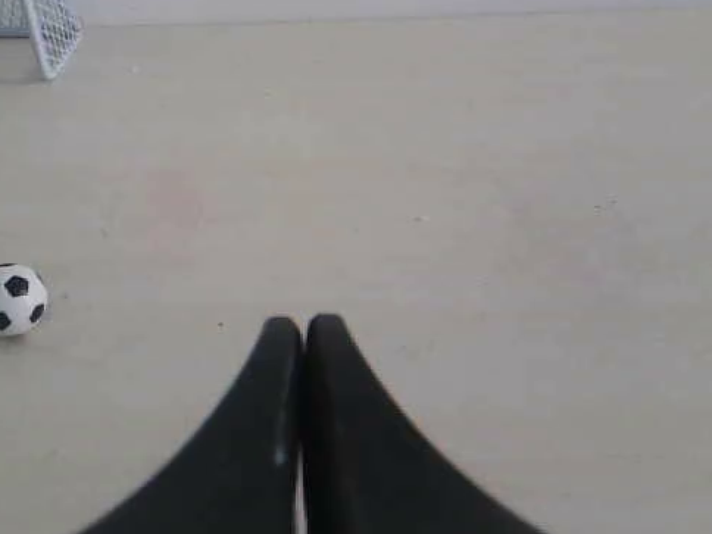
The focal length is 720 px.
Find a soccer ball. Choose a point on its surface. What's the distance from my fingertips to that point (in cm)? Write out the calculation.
Where the fingertips would meet: pixel (306, 366), depth ≈ 12.0 cm
Soccer ball: pixel (9, 296), depth ≈ 34.8 cm
Ahead = object depth - fingertip depth = 34.8 - 12.0 = 22.8 cm
Right of the fingertips ≈ -14.2 cm
Down from the fingertips ≈ 2.7 cm
Total distance = √(ahead² + right² + down²) = √(22.8² + (-14.2)² + 2.7²) = 27.0 cm
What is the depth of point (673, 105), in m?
0.53
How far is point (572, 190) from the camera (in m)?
0.45
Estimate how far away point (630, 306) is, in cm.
36.8
